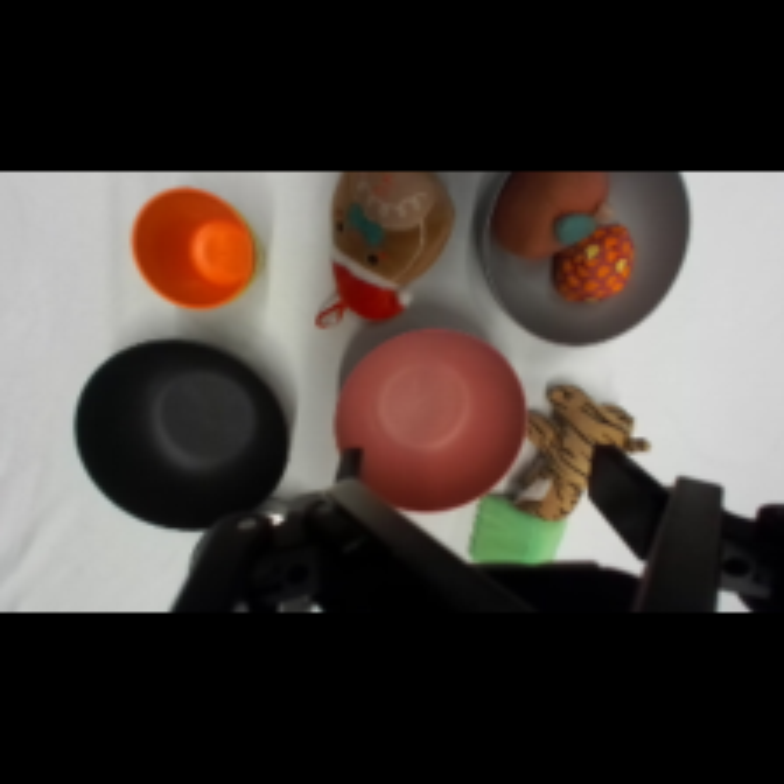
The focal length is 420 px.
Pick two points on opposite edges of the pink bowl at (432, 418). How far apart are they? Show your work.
True size ≈ 17.3 cm
Opposite edges: (337, 420), (523, 420)
Size in the image = 523 − 337 = 186 px
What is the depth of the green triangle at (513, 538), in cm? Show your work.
True size ≈ 9.0 cm
Opposite edges: (472, 524), (555, 553)
Size in the image = √((555 − 472)² + (553 − 524)²) = 88 px
Distance from the camera = focal length × true size ÷ size in the image = 420 × 9.0 ÷ 88 = 43.0 cm
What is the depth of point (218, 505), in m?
0.405
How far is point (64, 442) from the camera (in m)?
0.414
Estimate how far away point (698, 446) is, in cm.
48.5
